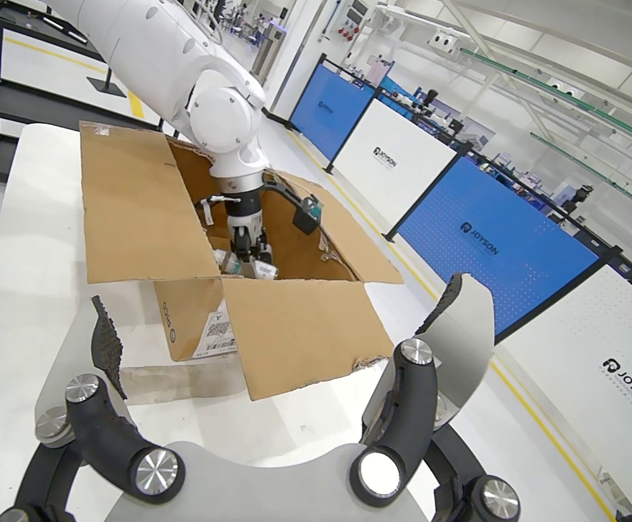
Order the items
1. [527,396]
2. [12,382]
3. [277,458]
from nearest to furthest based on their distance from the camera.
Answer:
[12,382], [277,458], [527,396]

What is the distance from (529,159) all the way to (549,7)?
223.4 centimetres

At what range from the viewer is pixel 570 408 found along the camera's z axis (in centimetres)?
233.2

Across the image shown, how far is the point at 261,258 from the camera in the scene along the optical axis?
18.94 inches

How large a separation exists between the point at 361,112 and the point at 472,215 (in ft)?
6.34

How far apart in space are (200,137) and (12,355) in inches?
12.58

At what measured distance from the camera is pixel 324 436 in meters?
0.42

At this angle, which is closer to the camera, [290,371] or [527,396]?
[290,371]

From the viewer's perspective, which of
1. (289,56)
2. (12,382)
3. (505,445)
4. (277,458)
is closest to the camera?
(12,382)

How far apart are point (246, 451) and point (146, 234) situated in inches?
10.75

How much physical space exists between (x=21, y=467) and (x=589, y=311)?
3.06 meters

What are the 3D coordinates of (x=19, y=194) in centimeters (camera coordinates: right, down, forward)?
(-46.8, -10.5, 42.9)

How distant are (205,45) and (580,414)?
310.1 cm

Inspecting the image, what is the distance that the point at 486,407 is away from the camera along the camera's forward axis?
206.5 cm

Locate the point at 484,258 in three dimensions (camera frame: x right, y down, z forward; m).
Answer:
(1.451, 0.003, 2.912)

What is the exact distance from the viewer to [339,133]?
4205 millimetres

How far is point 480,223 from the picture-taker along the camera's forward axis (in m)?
2.97

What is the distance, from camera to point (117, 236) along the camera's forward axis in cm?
26.8

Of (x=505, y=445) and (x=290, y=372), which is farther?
(x=505, y=445)

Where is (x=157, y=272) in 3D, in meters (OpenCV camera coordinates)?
(-0.147, 0.013, 0.262)

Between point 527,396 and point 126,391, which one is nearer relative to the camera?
point 126,391

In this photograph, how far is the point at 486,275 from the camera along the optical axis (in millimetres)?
2879

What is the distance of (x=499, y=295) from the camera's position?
9.136 ft
